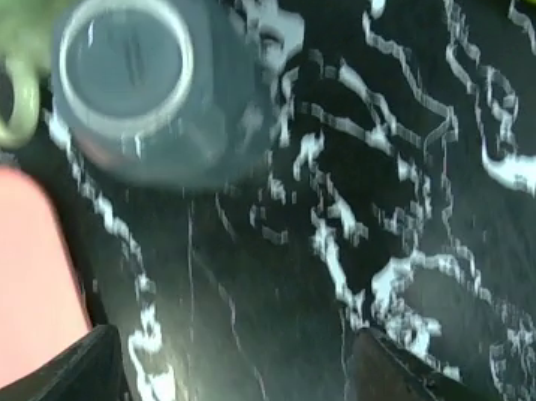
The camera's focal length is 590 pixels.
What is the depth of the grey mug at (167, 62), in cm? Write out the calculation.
Actual size ~ 6.9 cm
Opposite edges: (61, 118), (234, 28)
Size in pixels = sqrt((234 - 61)**2 + (118 - 28)**2) = 195 px
Depth = focal length * actual size / size in pixels = 590 * 6.9 / 195 = 20.9 cm
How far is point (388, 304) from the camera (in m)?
0.300
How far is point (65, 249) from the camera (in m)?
0.317
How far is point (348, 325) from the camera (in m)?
0.305
